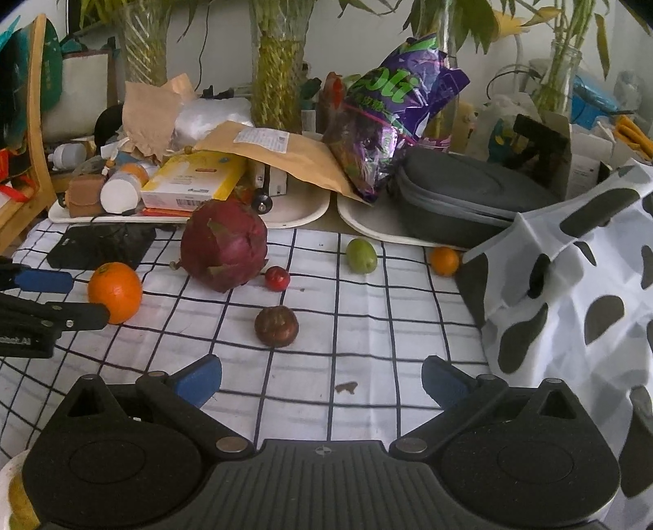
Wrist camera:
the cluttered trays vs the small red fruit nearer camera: small red fruit
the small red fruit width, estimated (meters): 0.023
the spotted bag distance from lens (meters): 0.178
